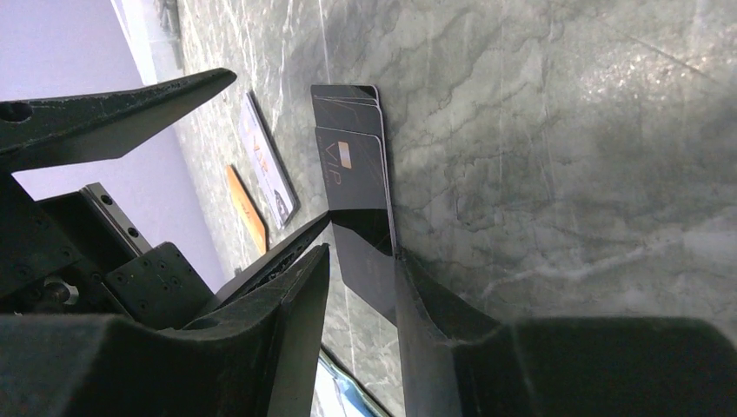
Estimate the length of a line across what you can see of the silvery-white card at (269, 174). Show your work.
True size ~ 8.6 cm
Edges: (241, 107), (288, 218)
Apparent size = sqrt((288 - 241)**2 + (218 - 107)**2) = 121 px
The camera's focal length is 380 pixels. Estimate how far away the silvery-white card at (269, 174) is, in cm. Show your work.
Depth = focal length * true size / apparent size = 380 * 8.6 / 121 = 27.0 cm
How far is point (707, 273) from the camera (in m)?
0.066
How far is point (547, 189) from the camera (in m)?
0.087
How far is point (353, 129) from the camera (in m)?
0.152
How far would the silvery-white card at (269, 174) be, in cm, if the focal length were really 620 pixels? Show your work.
Depth = focal length * true size / apparent size = 620 * 8.6 / 121 = 44.1 cm
